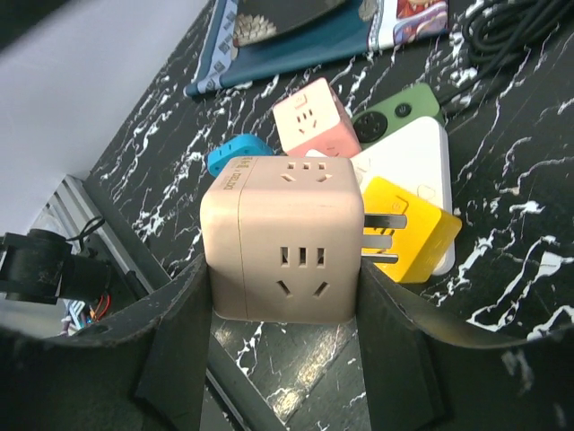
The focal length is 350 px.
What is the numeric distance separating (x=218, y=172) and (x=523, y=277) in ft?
0.98

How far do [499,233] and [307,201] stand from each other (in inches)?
9.67

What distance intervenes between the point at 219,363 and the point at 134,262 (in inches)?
8.61

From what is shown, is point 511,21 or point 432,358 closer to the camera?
point 432,358

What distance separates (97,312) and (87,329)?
0.50m

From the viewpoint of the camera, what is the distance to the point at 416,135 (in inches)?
12.11

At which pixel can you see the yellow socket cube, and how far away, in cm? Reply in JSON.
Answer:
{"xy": [426, 235], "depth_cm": 23.2}

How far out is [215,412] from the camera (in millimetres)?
369

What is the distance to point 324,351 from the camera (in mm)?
336

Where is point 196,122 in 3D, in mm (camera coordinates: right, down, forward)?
(-148, -152, 553)

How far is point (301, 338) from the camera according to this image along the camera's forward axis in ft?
1.15

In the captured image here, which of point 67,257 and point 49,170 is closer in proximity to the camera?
point 67,257

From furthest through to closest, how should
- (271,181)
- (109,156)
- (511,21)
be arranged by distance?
(109,156), (511,21), (271,181)

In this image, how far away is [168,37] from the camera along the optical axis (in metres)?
0.69

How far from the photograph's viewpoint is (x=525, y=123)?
31.1 centimetres

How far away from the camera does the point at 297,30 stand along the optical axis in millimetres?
496

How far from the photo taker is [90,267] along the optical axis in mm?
488

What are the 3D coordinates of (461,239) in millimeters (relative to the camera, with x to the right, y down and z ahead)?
(150, 18, 307)

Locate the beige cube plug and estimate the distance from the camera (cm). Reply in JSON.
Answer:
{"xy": [282, 215], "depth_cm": 11.7}
